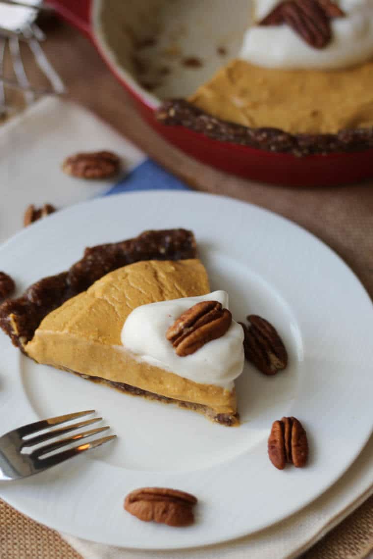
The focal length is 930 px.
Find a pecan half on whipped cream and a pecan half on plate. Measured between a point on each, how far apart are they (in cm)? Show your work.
Pecan half on whipped cream: at (199, 327), depth ≈ 44.3 cm
Pecan half on plate: at (161, 506), depth ≈ 42.0 cm
Gap in the image plane ≈ 8.1 cm
Depth gap = 44.3 - 42.0 = 2.3 cm
Total distance = sqrt(gap in the image plane^2 + depth gap^2) = sqrt(8.1^2 + 2.3^2) = 8.4 cm
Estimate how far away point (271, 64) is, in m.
0.608
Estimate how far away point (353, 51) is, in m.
0.594
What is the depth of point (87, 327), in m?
0.470
